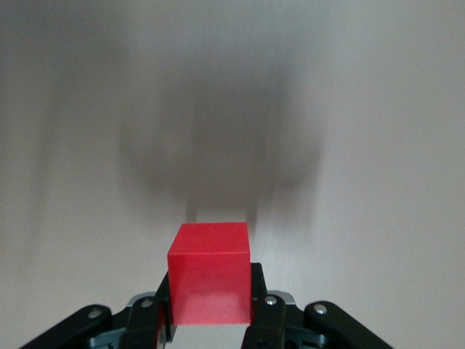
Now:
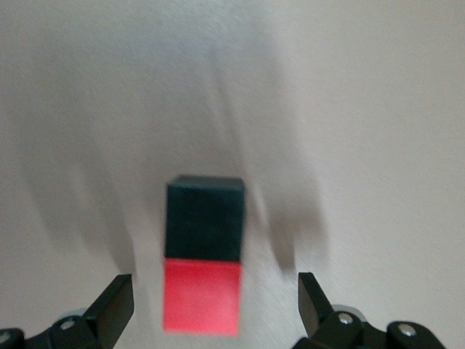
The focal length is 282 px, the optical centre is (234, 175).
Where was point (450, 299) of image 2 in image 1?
out of view
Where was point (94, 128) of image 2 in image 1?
out of view
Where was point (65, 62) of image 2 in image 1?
out of view
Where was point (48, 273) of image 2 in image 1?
out of view
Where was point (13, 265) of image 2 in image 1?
out of view
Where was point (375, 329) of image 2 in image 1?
on the gripper
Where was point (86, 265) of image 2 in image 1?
out of view
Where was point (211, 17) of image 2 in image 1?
out of view
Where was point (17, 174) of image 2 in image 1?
out of view
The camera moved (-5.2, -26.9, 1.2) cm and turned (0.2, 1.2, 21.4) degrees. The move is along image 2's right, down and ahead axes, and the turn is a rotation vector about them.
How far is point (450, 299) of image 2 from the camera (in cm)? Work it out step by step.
In image 1: out of view, so can't triangulate
Estimated depth ≈ 16.4 cm
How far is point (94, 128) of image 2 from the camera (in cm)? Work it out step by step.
In image 1: out of view, so can't triangulate
Estimated depth ≈ 15.1 cm
